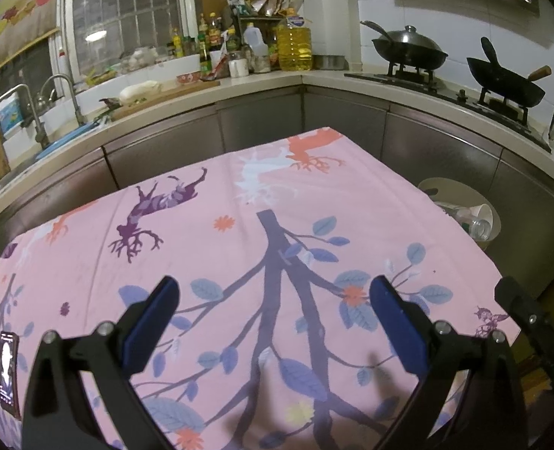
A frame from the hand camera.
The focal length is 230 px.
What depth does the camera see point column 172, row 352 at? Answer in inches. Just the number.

7.7

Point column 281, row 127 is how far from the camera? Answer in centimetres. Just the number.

84.6

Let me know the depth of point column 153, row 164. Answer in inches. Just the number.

24.1

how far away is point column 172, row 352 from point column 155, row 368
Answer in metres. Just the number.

0.028

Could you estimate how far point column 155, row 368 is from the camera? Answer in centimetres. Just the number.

18.2

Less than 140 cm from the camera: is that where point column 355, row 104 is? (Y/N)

Y

